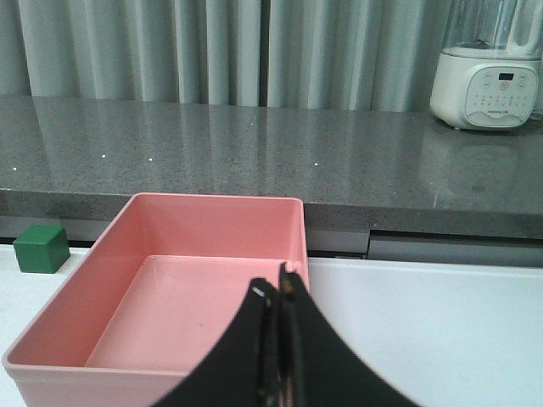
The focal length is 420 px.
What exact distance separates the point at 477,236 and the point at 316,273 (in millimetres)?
254

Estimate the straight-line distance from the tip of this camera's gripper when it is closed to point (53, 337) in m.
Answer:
0.342

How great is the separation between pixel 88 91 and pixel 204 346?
1.014m

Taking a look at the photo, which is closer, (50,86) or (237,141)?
(237,141)

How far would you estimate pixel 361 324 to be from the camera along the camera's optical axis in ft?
1.680

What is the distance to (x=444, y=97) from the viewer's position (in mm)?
1006

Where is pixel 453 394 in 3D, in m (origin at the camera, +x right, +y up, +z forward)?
(0.186, -0.202, 0.424)

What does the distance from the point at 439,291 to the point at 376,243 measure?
111 mm

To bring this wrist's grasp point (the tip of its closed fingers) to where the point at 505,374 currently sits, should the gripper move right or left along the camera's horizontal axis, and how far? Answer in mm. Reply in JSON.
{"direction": "right", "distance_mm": 249}

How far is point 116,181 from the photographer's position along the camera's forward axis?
2.155 ft

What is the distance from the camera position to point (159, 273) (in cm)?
58.7

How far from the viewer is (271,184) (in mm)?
667

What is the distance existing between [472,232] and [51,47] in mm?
1168

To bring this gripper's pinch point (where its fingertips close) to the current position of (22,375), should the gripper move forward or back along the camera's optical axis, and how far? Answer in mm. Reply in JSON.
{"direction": "forward", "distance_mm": 198}

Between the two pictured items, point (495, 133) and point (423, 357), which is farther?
point (495, 133)

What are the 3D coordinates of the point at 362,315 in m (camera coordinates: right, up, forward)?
(0.118, -0.153, 0.528)

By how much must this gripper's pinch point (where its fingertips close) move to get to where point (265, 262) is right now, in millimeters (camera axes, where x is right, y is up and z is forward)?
(-7, -70, 503)

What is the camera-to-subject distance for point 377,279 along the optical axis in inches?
23.50

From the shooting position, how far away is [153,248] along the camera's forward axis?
62.5 cm

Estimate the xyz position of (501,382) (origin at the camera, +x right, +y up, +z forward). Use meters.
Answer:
(0.242, -0.197, 0.439)

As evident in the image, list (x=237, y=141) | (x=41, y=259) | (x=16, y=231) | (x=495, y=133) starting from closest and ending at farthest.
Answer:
(x=41, y=259), (x=16, y=231), (x=237, y=141), (x=495, y=133)

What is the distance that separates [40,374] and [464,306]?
48.7 centimetres

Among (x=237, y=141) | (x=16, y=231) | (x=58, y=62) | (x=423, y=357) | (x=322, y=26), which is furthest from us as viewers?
(x=58, y=62)

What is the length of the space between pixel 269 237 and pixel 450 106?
2.059 ft

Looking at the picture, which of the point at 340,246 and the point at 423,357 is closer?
the point at 423,357

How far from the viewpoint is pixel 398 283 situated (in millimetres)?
590

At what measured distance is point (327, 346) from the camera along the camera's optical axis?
3.08 inches
